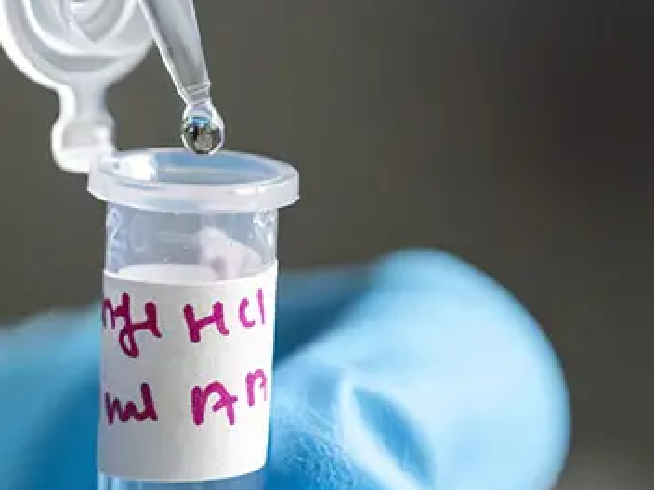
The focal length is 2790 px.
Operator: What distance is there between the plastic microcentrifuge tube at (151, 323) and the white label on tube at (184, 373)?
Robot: roughly 0.4cm
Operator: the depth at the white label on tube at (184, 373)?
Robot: roughly 16.4cm
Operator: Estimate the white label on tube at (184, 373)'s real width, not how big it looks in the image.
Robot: roughly 1.3cm
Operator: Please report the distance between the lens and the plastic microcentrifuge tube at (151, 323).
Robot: roughly 16.4cm
